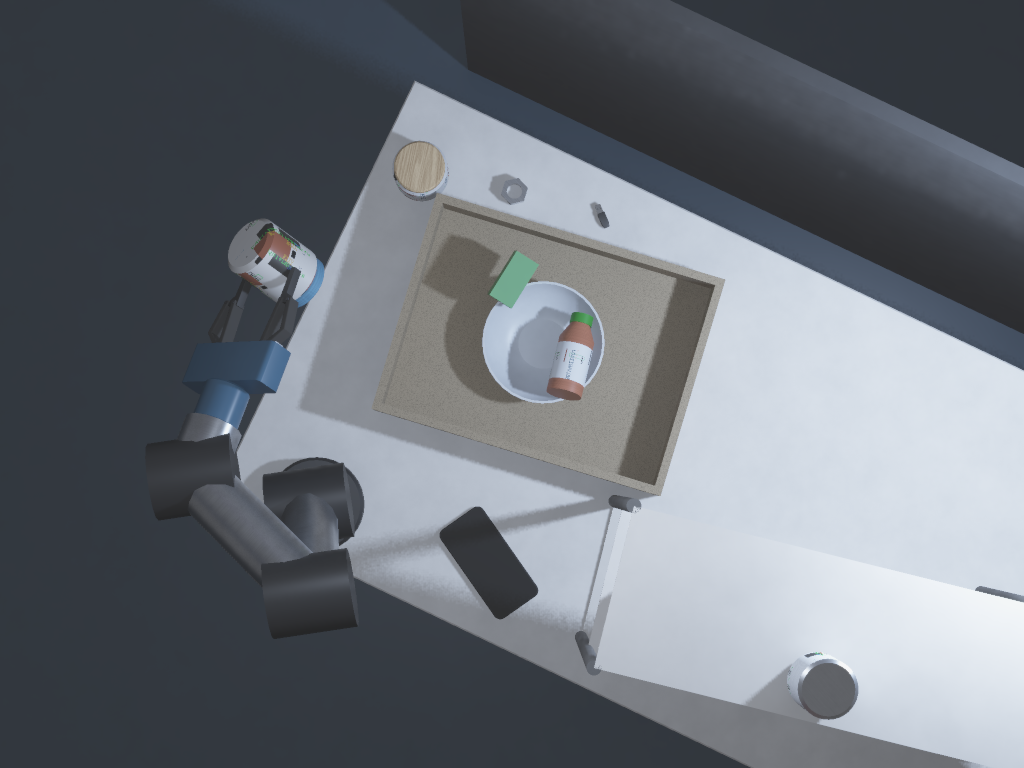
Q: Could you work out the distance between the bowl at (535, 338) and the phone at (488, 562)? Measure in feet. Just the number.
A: 1.0
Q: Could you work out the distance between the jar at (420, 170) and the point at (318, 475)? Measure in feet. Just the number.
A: 1.4
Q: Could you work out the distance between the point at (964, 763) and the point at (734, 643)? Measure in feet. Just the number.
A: 2.3
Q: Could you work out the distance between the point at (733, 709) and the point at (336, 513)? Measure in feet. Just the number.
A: 2.0
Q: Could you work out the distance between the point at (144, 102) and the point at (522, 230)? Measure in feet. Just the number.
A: 3.6
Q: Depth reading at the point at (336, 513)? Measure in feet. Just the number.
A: 11.1
